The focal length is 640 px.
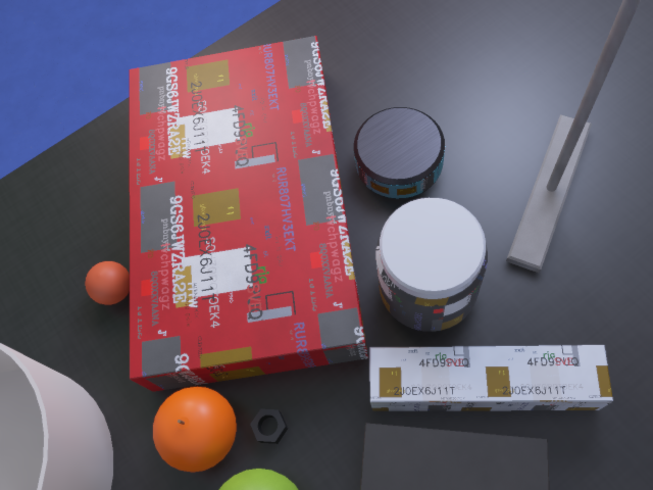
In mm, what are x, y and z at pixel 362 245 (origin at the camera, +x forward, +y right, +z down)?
(598, 34, 0)

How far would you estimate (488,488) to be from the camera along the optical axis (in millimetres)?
472

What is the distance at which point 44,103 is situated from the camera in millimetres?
1787

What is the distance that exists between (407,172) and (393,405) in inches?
8.18

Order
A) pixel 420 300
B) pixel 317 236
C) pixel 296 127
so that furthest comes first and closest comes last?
1. pixel 296 127
2. pixel 317 236
3. pixel 420 300

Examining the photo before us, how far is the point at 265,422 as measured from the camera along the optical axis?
0.543 meters

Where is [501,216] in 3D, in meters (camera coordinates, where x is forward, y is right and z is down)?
(0.593, 0.161, -0.026)

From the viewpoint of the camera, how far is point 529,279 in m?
0.567

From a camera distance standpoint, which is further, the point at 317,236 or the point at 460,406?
the point at 317,236

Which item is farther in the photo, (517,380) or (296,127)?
(296,127)

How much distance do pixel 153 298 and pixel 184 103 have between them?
19.7cm

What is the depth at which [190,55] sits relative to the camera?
1797 mm

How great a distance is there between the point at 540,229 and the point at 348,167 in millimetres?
189

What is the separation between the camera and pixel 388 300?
0.535 m

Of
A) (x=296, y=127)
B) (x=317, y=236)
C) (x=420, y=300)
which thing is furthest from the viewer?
(x=296, y=127)

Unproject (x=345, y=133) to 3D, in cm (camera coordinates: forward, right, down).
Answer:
(64.9, 1.9, -11.3)

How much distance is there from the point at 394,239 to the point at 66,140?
1.296ft

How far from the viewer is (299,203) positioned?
56.1cm

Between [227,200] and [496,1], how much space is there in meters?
0.372

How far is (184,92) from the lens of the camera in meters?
0.625

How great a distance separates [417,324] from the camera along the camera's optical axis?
53.8 cm

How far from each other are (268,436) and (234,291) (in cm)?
12.2
